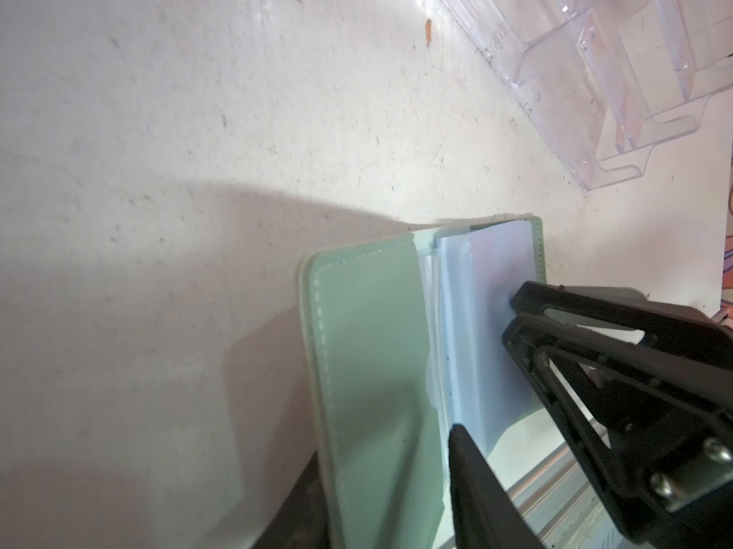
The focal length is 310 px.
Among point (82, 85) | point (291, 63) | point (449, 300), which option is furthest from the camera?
point (449, 300)

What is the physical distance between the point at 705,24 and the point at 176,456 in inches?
11.73

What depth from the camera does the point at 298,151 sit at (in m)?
0.10

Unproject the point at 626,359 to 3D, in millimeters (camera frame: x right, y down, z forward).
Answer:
(89, 27, 97)

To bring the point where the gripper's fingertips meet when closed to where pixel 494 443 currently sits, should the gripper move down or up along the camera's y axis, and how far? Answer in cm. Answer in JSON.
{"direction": "down", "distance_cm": 2.8}

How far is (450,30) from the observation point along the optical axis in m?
0.12

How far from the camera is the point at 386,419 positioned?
8.4 cm

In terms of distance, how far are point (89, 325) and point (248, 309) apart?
1.33 inches

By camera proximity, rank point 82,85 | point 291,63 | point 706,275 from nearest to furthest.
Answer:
point 82,85, point 291,63, point 706,275

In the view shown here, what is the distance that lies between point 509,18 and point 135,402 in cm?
20.4

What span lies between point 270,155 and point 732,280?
806 mm

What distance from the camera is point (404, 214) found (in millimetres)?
120

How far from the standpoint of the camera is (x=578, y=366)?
0.14 meters

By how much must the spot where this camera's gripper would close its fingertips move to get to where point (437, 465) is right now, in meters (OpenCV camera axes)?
(0.018, 0.019, 0.021)

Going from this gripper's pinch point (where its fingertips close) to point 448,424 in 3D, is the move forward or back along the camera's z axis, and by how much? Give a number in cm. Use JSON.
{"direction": "forward", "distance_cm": 3.5}

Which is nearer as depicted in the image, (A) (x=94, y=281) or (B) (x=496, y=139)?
(A) (x=94, y=281)

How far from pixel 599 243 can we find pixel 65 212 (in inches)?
10.79

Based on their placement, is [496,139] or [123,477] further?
[496,139]

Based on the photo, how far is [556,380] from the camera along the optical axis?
116 millimetres

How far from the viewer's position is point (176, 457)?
0.294 feet

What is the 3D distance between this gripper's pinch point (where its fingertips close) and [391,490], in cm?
1.2

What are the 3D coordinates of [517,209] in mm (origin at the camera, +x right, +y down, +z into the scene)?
(81, -33, 156)

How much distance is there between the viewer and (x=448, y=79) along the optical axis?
0.413ft

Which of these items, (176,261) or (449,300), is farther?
(449,300)

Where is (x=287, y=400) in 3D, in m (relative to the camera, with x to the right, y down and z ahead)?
(-0.025, 0.038, 0.103)

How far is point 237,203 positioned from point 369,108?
0.181 ft

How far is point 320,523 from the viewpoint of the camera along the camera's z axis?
0.07m
